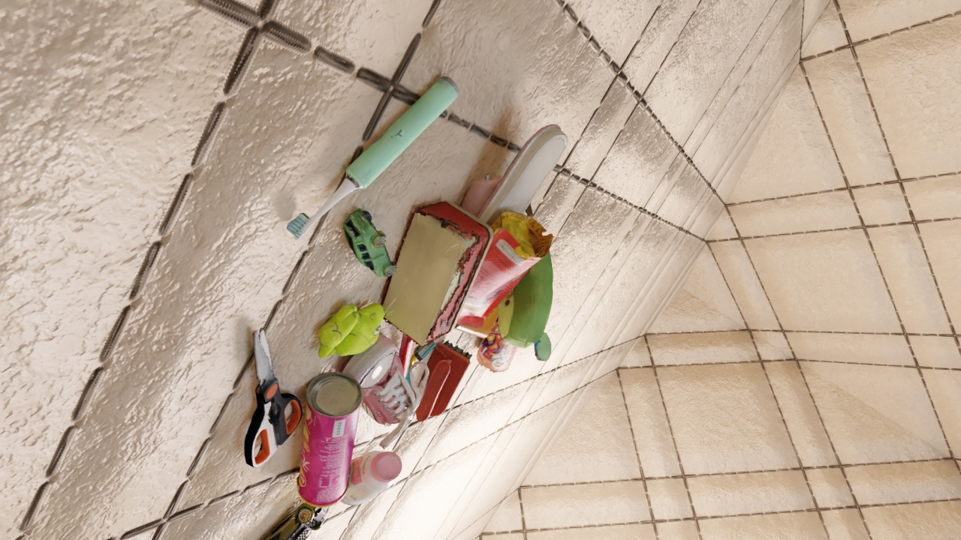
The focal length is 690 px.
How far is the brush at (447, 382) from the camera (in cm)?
114.8
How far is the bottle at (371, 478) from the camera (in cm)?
100.9
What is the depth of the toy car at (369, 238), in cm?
73.1
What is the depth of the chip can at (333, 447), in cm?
90.5
